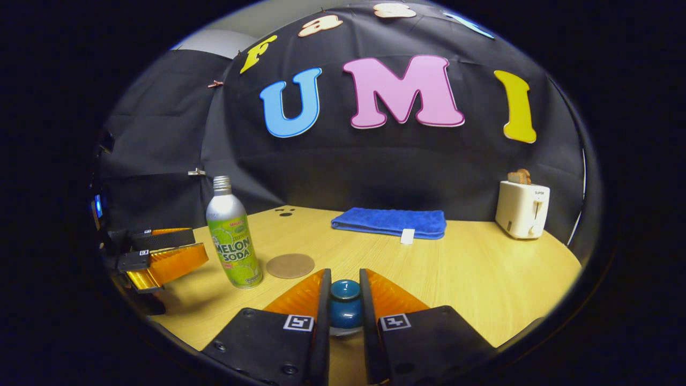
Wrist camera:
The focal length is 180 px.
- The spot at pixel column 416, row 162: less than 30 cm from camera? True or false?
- false
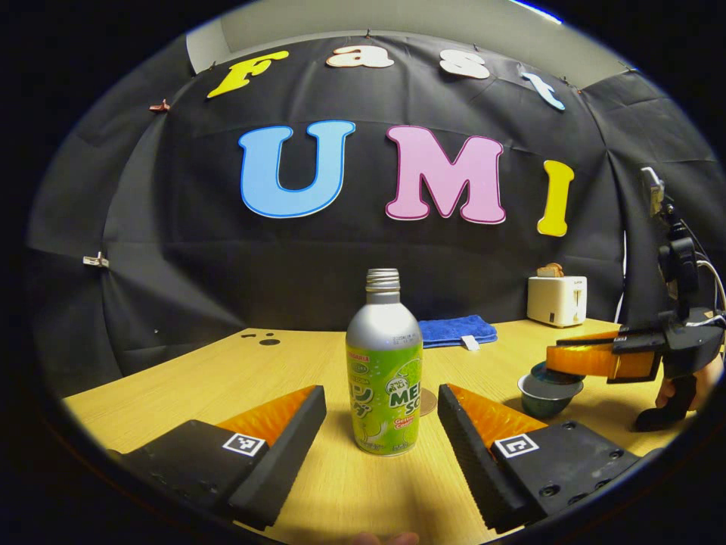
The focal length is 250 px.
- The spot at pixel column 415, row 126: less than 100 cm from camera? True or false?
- true
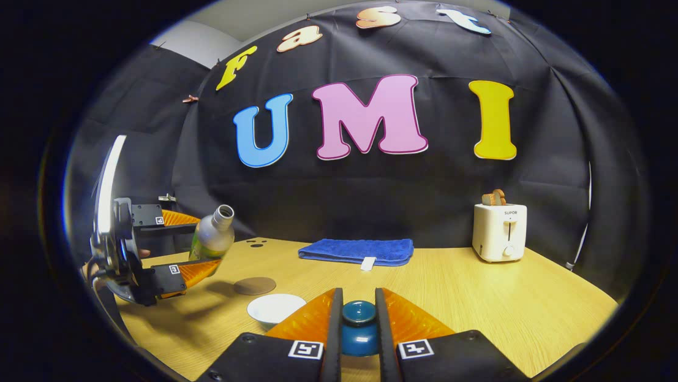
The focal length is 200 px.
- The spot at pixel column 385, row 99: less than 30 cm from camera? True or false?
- false
